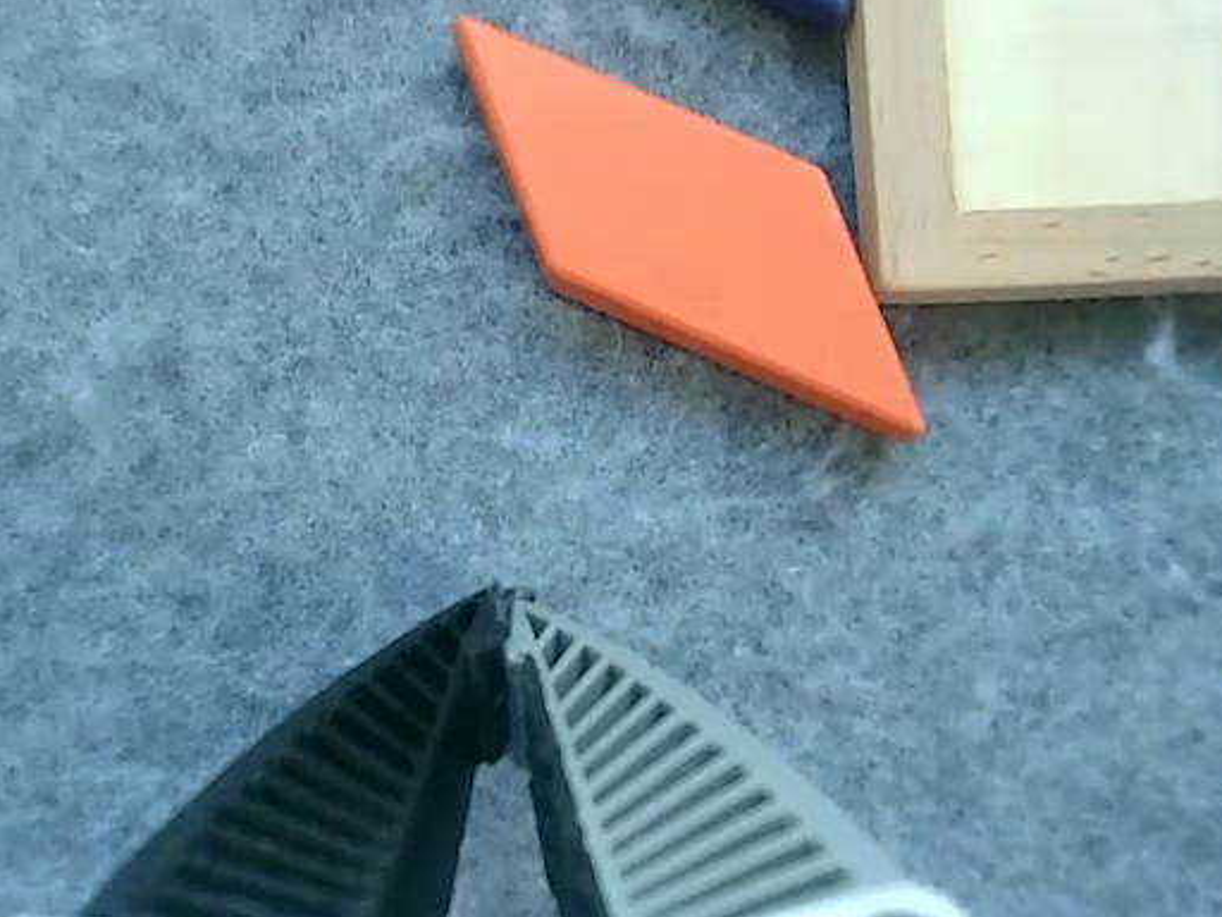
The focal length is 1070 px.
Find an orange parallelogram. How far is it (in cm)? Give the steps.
Pixel: (688, 228)
Opposite edges: (644, 329), (731, 130)
Apparent size = √((731 − 644)² + (329 − 130)²) = 217 px
True size ≈ 2.7 cm
Depth = focal length × true size ÷ apparent size = 1070 × 2.7 ÷ 217 = 13.3 cm
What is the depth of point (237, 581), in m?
0.132
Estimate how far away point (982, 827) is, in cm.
12.8
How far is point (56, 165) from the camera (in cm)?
13.7
